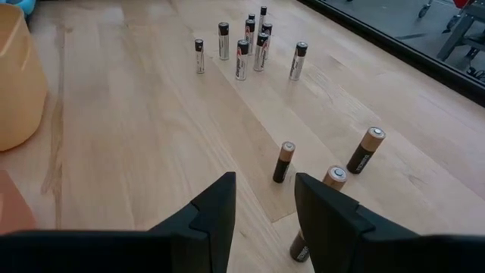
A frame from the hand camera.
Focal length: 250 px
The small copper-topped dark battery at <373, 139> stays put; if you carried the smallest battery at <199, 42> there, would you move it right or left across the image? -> right
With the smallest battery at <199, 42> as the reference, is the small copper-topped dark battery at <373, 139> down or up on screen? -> down
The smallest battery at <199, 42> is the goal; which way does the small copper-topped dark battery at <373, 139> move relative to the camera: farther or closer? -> farther
